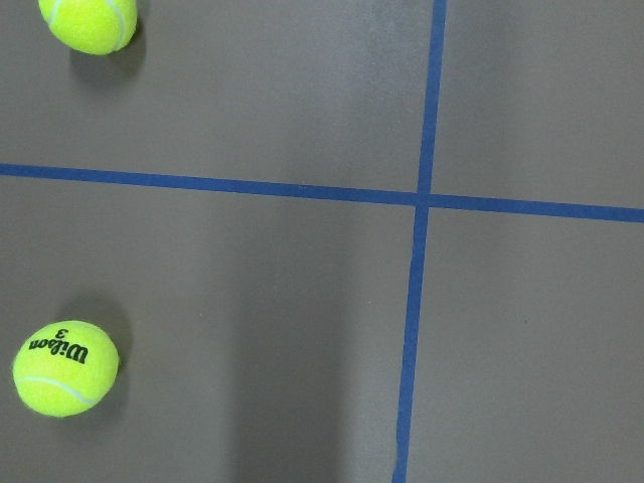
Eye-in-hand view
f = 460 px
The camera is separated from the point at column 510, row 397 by 34.5 cm.
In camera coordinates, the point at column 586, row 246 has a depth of 34.4 cm.
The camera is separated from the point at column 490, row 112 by 35.5 cm.
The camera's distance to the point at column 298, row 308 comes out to 36.6 cm.
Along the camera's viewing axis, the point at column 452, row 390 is 35.0 cm out.
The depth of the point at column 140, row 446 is 37.5 cm.
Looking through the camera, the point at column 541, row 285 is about 34.6 cm away.
